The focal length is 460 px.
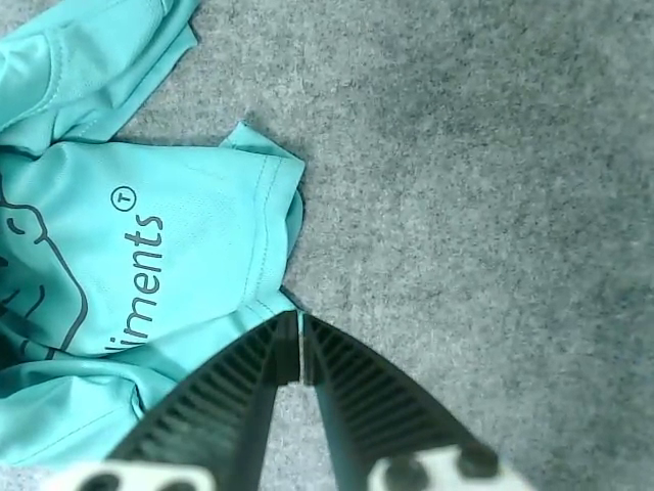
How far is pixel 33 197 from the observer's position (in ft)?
0.694

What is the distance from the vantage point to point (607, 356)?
0.762ft

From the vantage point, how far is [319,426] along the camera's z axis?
24.9 cm

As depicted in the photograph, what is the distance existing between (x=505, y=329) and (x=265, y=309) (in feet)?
0.397

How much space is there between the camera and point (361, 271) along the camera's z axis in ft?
0.753

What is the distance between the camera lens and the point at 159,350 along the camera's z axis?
0.802 ft

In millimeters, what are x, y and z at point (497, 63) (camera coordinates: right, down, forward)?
(76, -81, 205)

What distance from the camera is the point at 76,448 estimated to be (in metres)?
0.216

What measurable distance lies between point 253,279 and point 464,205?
0.106 meters

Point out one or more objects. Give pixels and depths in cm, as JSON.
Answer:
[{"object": "bench", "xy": [491, 153], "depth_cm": 21.3}, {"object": "teal shirt", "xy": [134, 247], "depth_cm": 21.8}]

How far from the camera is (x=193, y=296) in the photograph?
0.737ft

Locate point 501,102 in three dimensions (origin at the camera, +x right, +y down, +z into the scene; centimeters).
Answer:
(7.9, -6.5, 20.8)

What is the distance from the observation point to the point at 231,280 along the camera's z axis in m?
0.220

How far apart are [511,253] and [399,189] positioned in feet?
0.206

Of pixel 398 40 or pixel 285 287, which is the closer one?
pixel 398 40

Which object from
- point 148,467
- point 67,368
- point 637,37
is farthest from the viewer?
point 67,368

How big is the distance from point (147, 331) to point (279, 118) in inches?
4.86
